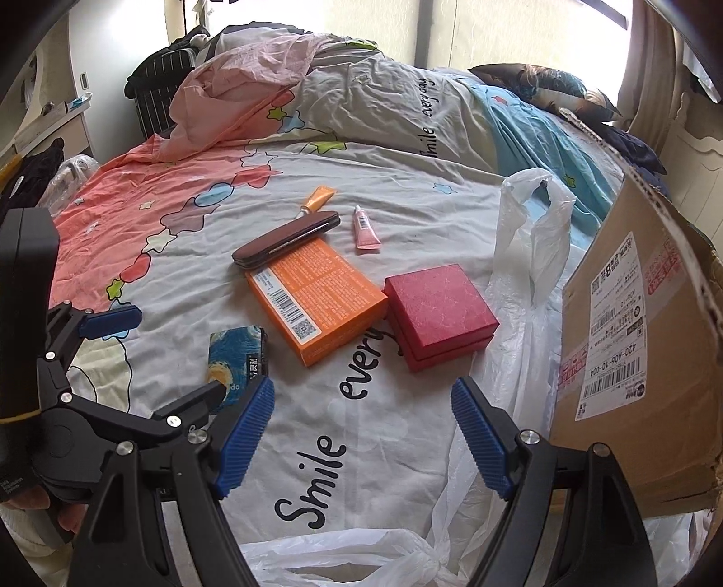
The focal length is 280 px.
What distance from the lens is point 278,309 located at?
0.20 m

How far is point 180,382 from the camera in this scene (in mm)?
184

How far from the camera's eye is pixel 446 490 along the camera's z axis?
0.14m

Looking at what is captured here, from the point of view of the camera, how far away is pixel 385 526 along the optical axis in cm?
13.5

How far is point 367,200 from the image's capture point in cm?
31.8

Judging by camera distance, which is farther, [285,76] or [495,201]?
[285,76]

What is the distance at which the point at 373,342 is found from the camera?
0.21 m

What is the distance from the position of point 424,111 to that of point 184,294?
0.46 metres

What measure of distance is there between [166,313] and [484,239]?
13.77 inches

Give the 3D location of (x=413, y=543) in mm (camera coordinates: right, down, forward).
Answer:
(28, 129, 110)

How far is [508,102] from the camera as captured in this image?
390mm

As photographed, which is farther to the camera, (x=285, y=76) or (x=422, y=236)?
(x=285, y=76)

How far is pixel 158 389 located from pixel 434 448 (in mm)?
220

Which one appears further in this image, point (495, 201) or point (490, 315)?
point (495, 201)

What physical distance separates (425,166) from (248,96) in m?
0.39

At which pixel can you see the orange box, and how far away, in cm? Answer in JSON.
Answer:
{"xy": [316, 294], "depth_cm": 20.6}

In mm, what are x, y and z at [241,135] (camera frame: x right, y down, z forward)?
(-248, -356, 449)

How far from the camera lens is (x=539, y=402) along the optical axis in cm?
16.9
